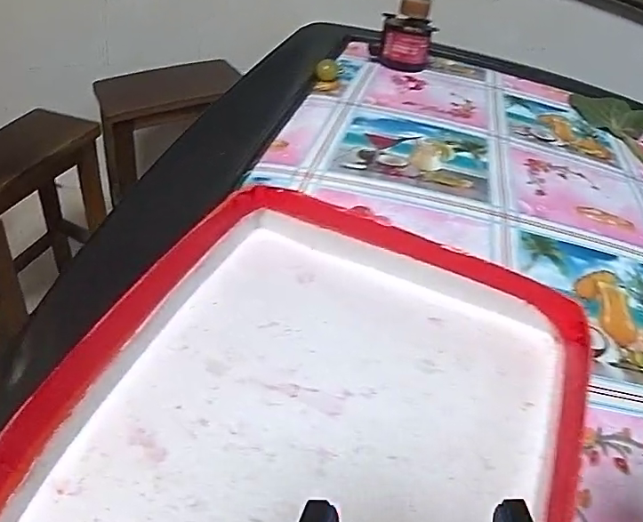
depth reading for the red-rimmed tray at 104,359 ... 0.23 metres
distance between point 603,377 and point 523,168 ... 0.24 metres
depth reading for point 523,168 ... 0.46 metres
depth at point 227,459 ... 0.21 metres
